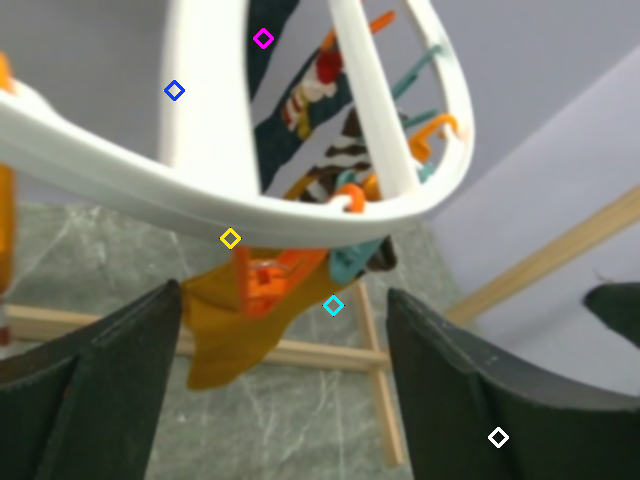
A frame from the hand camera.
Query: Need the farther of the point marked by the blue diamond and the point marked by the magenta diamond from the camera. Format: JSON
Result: {"estimate": "point marked by the magenta diamond"}
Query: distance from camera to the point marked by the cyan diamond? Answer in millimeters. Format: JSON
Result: {"estimate_mm": 714}
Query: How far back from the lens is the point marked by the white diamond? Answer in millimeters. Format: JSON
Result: {"estimate_mm": 69}
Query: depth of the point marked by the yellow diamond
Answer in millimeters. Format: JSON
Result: {"estimate_mm": 117}
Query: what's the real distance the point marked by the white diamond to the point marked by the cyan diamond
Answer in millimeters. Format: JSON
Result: {"estimate_mm": 650}
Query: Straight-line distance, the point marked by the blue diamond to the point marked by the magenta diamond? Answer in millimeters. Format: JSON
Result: {"estimate_mm": 254}
